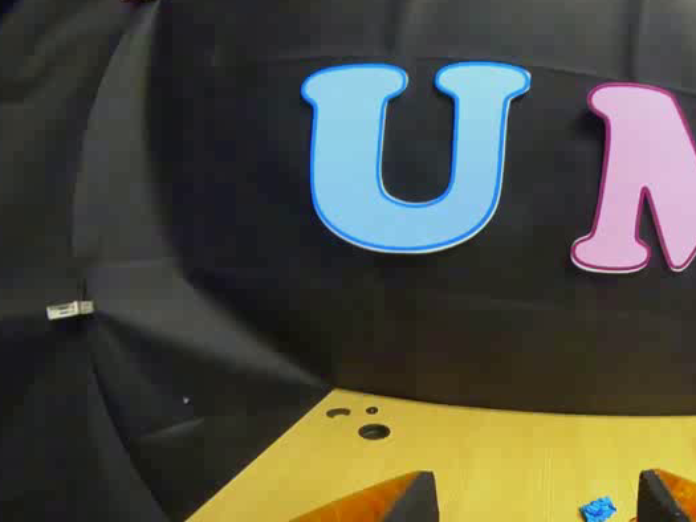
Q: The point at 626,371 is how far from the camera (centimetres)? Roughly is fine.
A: Close to 52 centimetres.
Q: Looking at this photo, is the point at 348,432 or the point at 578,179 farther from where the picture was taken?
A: The point at 348,432 is further away.
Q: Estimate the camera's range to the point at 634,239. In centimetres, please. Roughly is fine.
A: The point at 634,239 sits about 46 centimetres away.
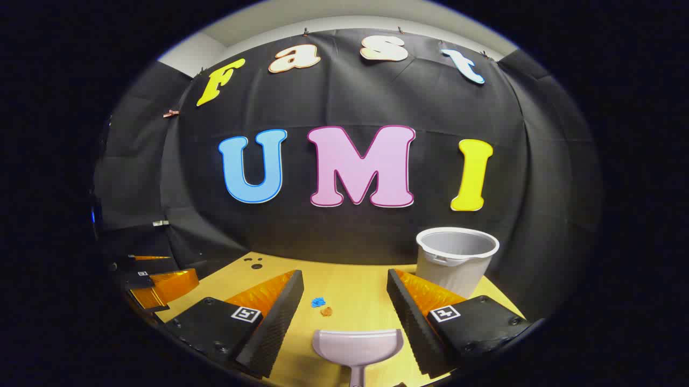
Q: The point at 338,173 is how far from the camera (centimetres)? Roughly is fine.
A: Close to 60 centimetres.
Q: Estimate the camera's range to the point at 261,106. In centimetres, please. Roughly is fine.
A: The point at 261,106 sits about 55 centimetres away.
